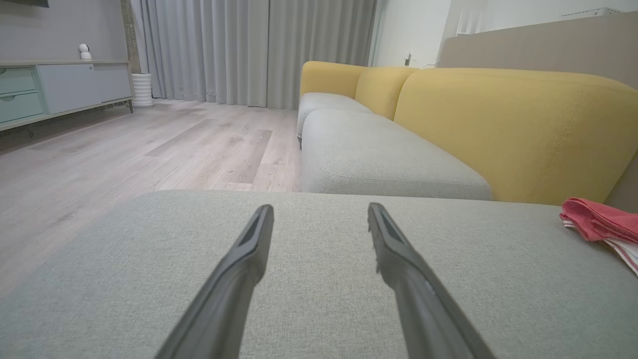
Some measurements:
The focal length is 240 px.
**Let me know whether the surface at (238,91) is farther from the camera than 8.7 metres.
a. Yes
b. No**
b.

